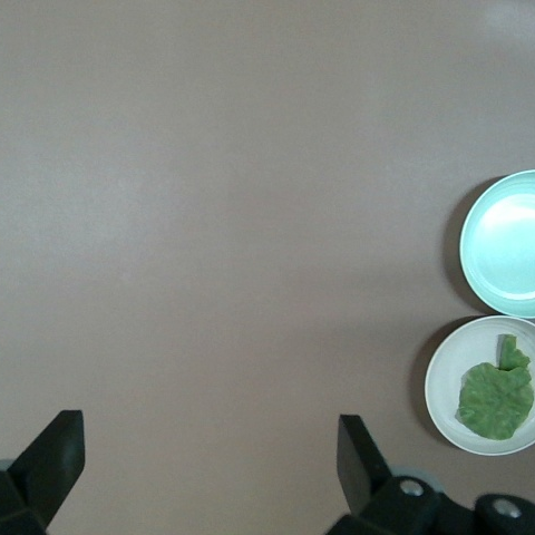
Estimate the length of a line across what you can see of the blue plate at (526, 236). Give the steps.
Actual size ~ 19.4 cm
Edges: (526, 172), (526, 317)
Apparent size = 317 - 172 = 145 px
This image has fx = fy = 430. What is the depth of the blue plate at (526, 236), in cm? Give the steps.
Depth = focal length * actual size / apparent size = 430 * 19.4 / 145 = 57.5 cm
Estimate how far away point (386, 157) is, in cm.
58.4
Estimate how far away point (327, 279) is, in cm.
59.8
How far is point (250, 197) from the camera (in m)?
0.588
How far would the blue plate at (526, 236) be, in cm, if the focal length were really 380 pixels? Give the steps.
Depth = focal length * actual size / apparent size = 380 * 19.4 / 145 = 50.8 cm
